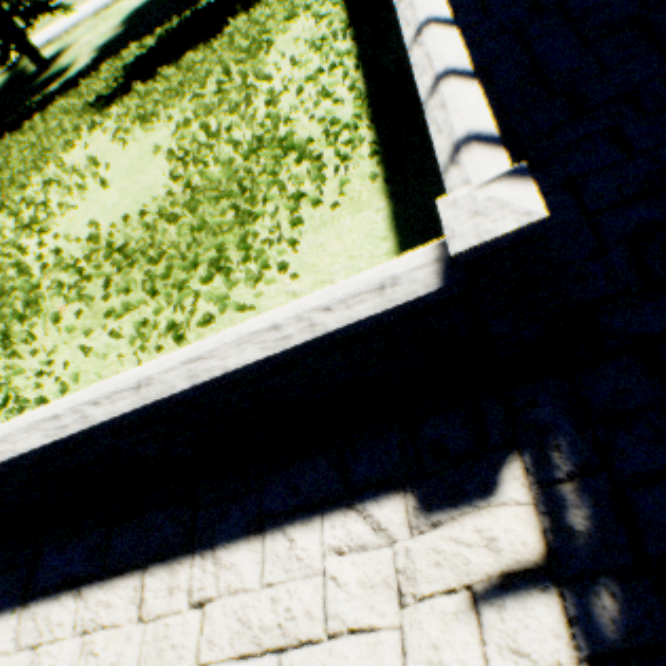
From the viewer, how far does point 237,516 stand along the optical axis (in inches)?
159

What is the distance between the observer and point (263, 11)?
1163 centimetres

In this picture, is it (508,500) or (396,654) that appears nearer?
(396,654)

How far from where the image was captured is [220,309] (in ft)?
18.4

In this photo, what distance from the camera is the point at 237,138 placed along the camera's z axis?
7.97 m

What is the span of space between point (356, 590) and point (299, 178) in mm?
4175

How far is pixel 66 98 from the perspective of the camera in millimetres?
14273

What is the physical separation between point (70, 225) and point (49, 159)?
2.87 meters

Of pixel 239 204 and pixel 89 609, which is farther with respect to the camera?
pixel 239 204

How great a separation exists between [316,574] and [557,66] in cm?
438

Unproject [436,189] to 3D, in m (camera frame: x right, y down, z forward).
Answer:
(0.80, -1.04, 5.45)

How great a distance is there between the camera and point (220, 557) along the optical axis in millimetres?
3895

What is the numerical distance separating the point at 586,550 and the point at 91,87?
13637mm

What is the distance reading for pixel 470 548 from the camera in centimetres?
324

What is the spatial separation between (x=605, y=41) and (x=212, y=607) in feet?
16.6

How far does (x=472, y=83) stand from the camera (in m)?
4.52

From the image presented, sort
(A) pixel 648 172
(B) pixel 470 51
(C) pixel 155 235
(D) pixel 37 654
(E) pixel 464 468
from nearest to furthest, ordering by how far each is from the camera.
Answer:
(E) pixel 464 468, (D) pixel 37 654, (A) pixel 648 172, (B) pixel 470 51, (C) pixel 155 235

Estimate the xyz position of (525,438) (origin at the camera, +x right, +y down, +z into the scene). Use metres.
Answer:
(1.02, 0.58, 3.53)

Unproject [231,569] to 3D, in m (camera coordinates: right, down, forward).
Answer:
(-0.60, 1.41, 3.80)

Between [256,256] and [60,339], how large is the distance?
2240 millimetres

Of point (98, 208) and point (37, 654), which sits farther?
point (98, 208)

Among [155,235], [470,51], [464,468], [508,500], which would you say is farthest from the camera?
[155,235]

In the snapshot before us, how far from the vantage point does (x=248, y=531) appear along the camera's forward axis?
155 inches
